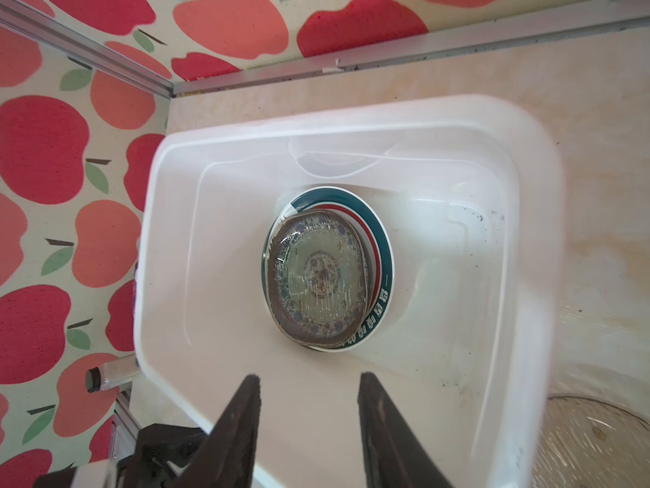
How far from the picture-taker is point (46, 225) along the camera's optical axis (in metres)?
0.50

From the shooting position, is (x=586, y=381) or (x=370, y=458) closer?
(x=370, y=458)

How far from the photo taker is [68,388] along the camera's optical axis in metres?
0.59

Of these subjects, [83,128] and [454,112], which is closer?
[454,112]

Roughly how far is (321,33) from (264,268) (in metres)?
0.31

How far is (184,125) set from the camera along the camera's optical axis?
0.56 meters

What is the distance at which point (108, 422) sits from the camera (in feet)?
2.25

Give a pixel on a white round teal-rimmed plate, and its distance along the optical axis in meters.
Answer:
[384,257], 0.287 meters

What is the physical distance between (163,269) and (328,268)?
189 mm

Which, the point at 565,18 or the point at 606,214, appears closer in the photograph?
the point at 606,214

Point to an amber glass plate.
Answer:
[319,275]

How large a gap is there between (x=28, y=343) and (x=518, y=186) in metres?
0.81

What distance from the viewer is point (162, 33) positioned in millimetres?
427

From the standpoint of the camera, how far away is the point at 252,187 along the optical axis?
1.200 feet

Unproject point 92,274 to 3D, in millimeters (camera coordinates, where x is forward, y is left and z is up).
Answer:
(584, 525, -64)

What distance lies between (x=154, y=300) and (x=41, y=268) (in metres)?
0.43

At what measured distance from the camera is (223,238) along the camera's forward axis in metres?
0.35

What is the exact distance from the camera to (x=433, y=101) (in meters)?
0.14

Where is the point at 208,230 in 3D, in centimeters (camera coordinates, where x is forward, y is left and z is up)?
(33.7, 14.8, 1.7)
